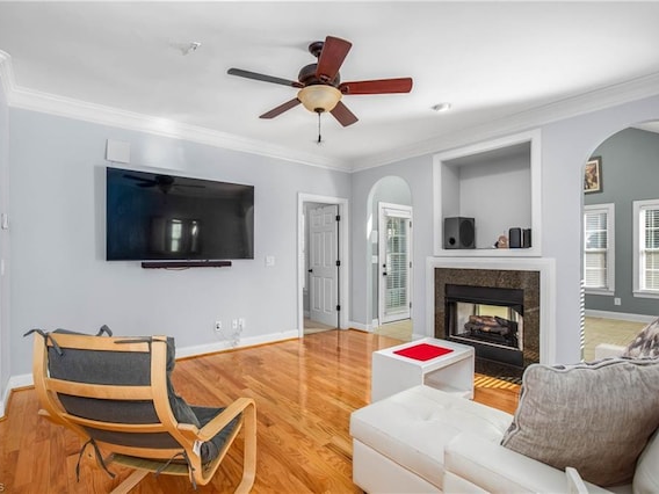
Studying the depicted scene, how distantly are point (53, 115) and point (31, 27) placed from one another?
1.25 meters

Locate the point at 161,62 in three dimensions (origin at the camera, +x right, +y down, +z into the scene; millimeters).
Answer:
(-1304, -1437, 2684)

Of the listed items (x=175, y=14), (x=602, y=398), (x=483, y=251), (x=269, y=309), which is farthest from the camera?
(x=269, y=309)

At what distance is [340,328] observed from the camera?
18.7ft

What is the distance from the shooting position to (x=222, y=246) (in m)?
4.17

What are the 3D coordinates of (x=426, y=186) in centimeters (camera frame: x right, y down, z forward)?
(130, -82, 468)

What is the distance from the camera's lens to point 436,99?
336cm

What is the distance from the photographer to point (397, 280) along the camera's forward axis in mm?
6337

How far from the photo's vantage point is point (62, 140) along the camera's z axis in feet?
10.9

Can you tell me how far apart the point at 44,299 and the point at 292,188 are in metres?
3.11

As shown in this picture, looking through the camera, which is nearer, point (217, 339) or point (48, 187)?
point (48, 187)

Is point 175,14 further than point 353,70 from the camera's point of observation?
No

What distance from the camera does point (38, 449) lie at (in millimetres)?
2201

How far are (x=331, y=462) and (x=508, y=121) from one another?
3747 mm

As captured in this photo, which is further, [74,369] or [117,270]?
[117,270]

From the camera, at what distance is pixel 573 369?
1.12m

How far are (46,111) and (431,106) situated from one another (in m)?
3.72

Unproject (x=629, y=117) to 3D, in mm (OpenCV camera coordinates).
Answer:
(2659, -1147, 3109)

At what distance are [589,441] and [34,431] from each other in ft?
10.6

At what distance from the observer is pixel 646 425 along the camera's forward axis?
1065 millimetres

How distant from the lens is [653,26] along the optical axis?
228 centimetres

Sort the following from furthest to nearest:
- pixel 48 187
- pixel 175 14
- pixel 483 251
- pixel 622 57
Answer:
pixel 483 251 > pixel 48 187 > pixel 622 57 > pixel 175 14

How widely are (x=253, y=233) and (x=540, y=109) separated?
11.5 feet
